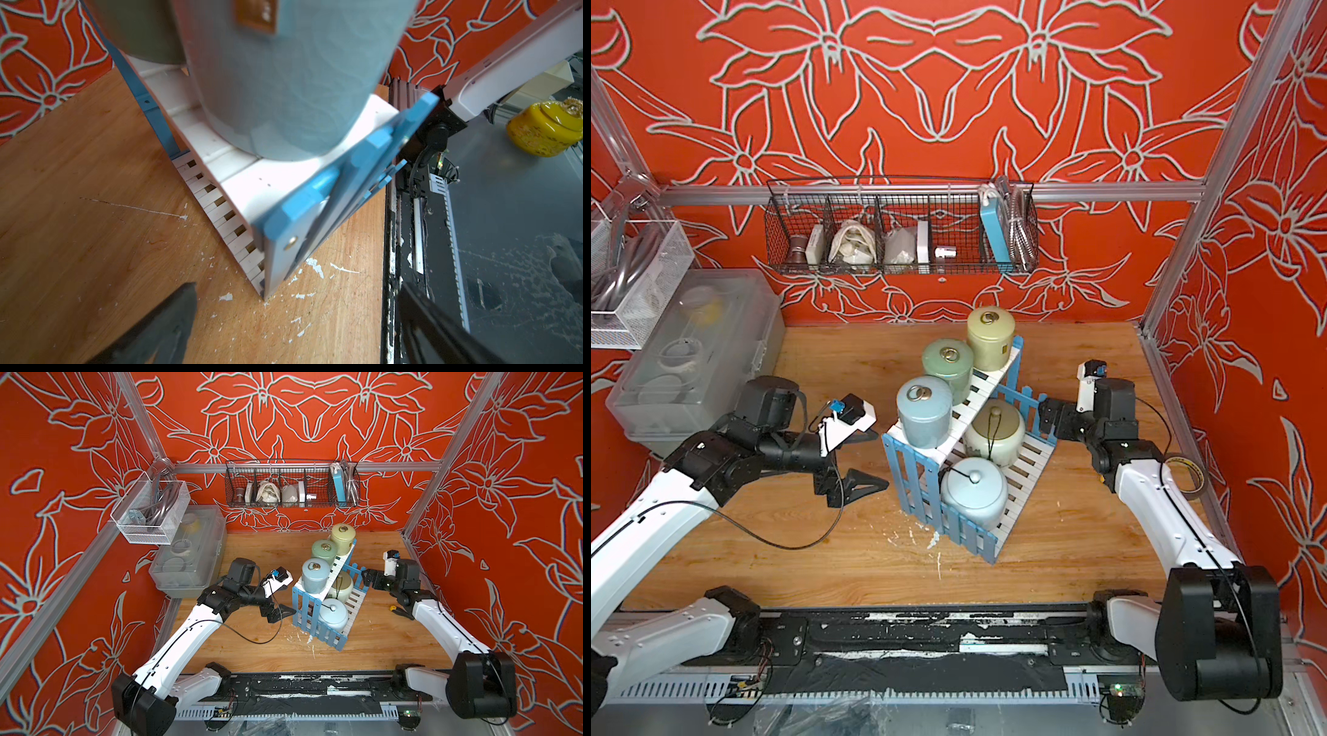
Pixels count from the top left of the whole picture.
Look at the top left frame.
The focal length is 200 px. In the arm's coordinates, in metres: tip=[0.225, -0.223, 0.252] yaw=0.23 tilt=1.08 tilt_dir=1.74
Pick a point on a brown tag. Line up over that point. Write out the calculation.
Brown tag: pixel (257, 16)
Spot straight below the gripper: (275, 315)
Error right in the picture ≈ -0.019 m
Error up in the picture ≈ 0.039 m
Picture right, in the arm's axes = (cos(yaw), sin(yaw)) = (cos(0.23), sin(0.23)) = (0.974, 0.228)
Picture up, in the arm's axes = (-sin(yaw), cos(yaw)) = (-0.228, 0.974)
Move = error right × picture right + error up × picture up = -0.019 × (0.974, 0.228) + 0.039 × (-0.228, 0.974) = (-0.027, 0.034) m
Target = tip + move = (0.225, -0.223) + (-0.027, 0.034) = (0.198, -0.189) m
Length of the move = √((-0.027)² + 0.034²) = 0.043 m
Lined up to begin with (within 0.02 m)? 0.043 ≥ 0.02, so no
